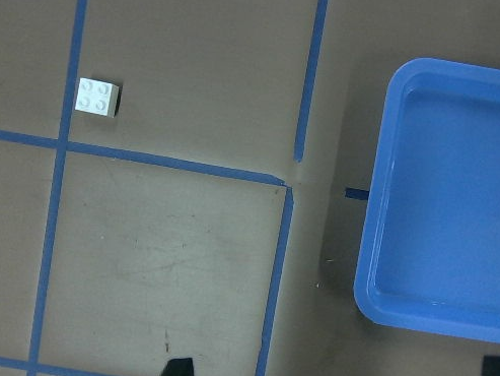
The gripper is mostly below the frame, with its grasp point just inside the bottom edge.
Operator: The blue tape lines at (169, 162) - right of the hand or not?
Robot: no
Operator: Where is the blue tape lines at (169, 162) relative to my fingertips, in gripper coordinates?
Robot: 15.2cm to the left, 5.4cm up, 33.6cm forward
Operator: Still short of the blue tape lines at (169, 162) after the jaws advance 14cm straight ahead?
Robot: yes
